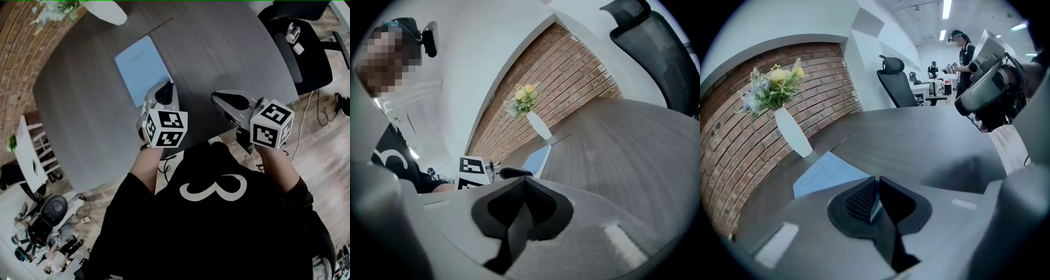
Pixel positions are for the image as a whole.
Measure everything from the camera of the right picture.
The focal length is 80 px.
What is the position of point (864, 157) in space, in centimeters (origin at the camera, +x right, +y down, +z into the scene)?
(-2.8, 4.4, 18.6)

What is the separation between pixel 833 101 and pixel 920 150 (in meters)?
0.69

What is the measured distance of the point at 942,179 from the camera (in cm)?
9.6

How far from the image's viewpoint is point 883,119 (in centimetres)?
33.5

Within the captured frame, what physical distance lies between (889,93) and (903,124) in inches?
17.38

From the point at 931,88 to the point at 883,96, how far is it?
246.7 cm

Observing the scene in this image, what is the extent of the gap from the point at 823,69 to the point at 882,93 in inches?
21.80

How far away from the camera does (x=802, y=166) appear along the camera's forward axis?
22.5 centimetres

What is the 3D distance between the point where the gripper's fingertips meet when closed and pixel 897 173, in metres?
0.04

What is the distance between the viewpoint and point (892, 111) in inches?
15.67

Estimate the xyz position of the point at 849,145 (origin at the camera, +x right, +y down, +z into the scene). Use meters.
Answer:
(-0.081, 0.022, 0.246)

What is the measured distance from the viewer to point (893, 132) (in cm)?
23.8

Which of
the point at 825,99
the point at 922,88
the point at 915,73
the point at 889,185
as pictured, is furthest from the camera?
the point at 915,73

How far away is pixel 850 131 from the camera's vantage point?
13.42 inches

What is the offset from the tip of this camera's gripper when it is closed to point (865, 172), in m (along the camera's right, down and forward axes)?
(-0.028, 0.013, 0.040)

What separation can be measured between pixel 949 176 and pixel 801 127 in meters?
0.69

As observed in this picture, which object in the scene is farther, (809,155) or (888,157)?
(809,155)

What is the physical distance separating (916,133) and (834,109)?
2.072 feet

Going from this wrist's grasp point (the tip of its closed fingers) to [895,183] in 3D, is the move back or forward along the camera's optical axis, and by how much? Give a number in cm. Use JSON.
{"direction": "back", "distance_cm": 2.8}

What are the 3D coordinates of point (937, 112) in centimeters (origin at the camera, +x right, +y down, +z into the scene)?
(23.0, -9.9, 26.1)

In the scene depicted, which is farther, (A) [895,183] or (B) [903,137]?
(B) [903,137]

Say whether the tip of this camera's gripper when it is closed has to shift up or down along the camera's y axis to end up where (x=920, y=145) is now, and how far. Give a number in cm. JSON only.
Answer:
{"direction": "up", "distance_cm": 3.9}

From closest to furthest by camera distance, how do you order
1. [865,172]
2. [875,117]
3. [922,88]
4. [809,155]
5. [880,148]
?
[865,172], [880,148], [809,155], [875,117], [922,88]

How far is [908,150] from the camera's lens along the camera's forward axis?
0.537 feet

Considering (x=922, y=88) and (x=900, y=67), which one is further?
(x=922, y=88)

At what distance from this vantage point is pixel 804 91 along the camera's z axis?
1.310ft

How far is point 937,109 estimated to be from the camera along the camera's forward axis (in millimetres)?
282
